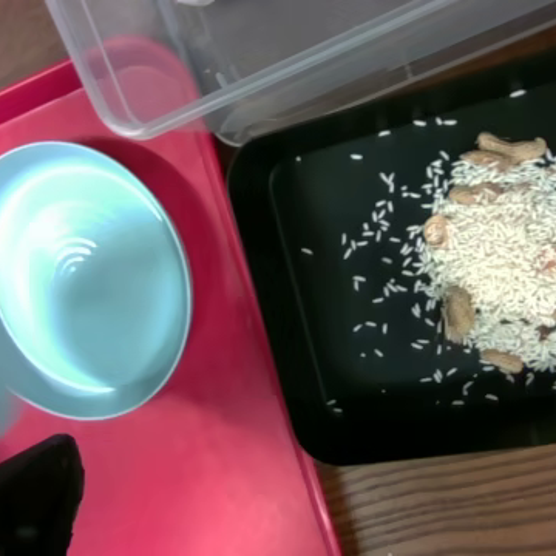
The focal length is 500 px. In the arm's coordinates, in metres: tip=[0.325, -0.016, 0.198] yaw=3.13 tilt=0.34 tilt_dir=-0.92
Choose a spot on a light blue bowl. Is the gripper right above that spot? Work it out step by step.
Light blue bowl: pixel (67, 246)
Spot straight below the gripper: (398, 281)
Offset right in the picture ≈ -0.223 m
Offset up in the picture ≈ 0.015 m
Picture right, in the arm's axes = (cos(yaw), sin(yaw)) = (cos(3.13), sin(3.13)) = (-1.000, 0.012)
Picture up, in the arm's axes = (-sin(yaw), cos(yaw)) = (-0.012, -1.000)
Move = offset right * picture right + offset up * picture up = -0.223 * (-1.000, 0.012) + 0.015 * (-0.012, -1.000) = (0.223, -0.018) m
New position = tip + move = (0.325, -0.016) + (0.223, -0.018) = (0.548, -0.034) m
Length of the move = sqrt(0.223^2 + (-0.018)^2) = 0.224 m
Lined up (within 0.02 m)? 0.224 >= 0.02, so no
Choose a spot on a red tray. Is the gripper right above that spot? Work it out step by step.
Red tray: pixel (200, 471)
Spot straight below the gripper: (398, 281)
Offset right in the picture ≈ -0.134 m
Offset up in the picture ≈ -0.142 m
Picture right, in the arm's axes = (cos(yaw), sin(yaw)) = (cos(3.13), sin(3.13)) = (-1.000, 0.012)
Picture up, in the arm's axes = (-sin(yaw), cos(yaw)) = (-0.012, -1.000)
Move = offset right * picture right + offset up * picture up = -0.134 * (-1.000, 0.012) + (-0.142) * (-0.012, -1.000) = (0.136, 0.140) m
New position = tip + move = (0.325, -0.016) + (0.136, 0.140) = (0.461, 0.124) m
Length of the move = sqrt(0.136^2 + 0.140^2) = 0.195 m
Lined up (within 0.02 m)? 0.195 >= 0.02, so no
